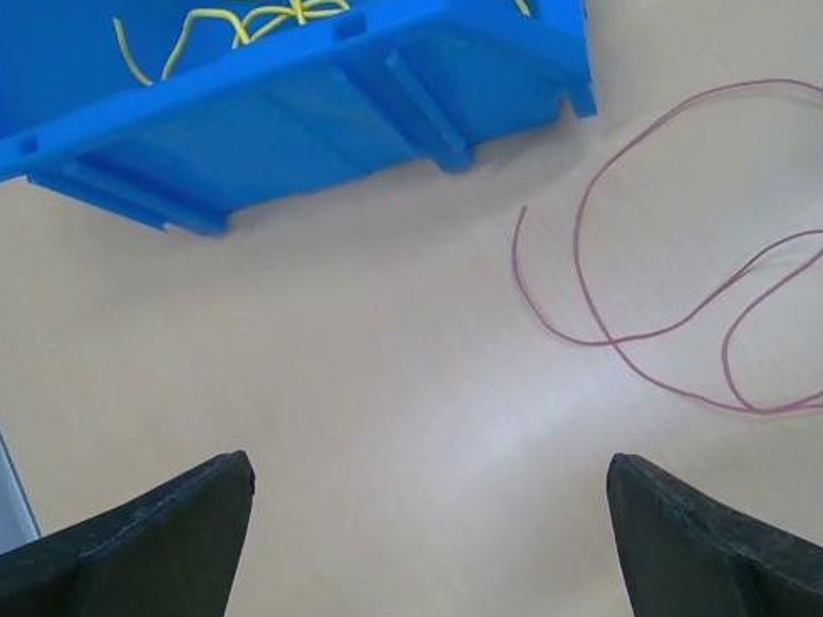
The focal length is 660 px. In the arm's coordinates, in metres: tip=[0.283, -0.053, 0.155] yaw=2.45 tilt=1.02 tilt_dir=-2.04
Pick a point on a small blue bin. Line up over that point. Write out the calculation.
Small blue bin: at (433, 69)
Spot straight below the gripper: (554, 459)
Offset right in the image: about -0.022 m
Offset up in the image: about 0.133 m
Image right, in the arm's axes = (cos(yaw), sin(yaw)) = (cos(2.45), sin(2.45)) = (-0.770, 0.638)
Image up, in the arm's axes = (-sin(yaw), cos(yaw)) = (-0.638, -0.770)
Move = offset right * image right + offset up * image up = -0.022 * (-0.770, 0.638) + 0.133 * (-0.638, -0.770) = (-0.068, -0.116) m
New position = tip + move = (0.283, -0.053) + (-0.068, -0.116) = (0.215, -0.169) m
Distance to move = sqrt((-0.068)^2 + (-0.116)^2) = 0.134 m
Lined up to begin with (within 0.02 m)? 0.134 >= 0.02, so no
